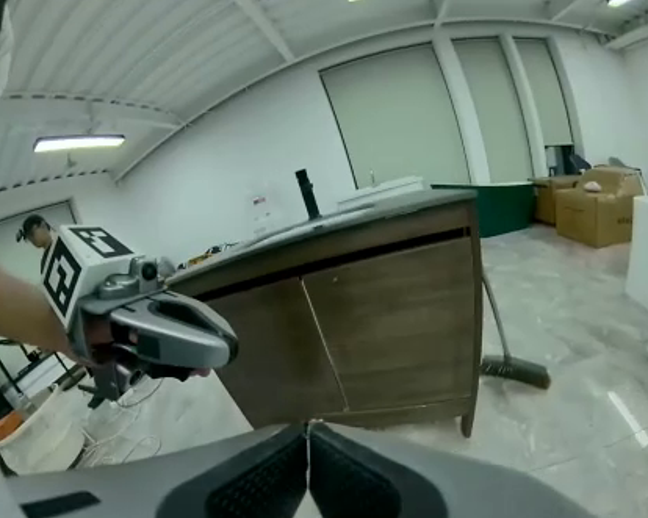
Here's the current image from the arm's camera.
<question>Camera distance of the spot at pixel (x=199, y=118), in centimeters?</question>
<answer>Maybe 324.1 centimeters.</answer>
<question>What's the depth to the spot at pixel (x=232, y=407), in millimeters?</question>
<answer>Around 1011 millimeters.</answer>
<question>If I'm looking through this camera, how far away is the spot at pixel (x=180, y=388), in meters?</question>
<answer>Around 1.279 meters.</answer>
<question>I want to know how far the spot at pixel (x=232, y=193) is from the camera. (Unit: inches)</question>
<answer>Maybe 137.0 inches.</answer>
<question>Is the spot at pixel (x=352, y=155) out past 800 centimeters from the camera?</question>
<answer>No.</answer>
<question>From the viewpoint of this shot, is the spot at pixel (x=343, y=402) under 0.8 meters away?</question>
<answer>Yes.</answer>
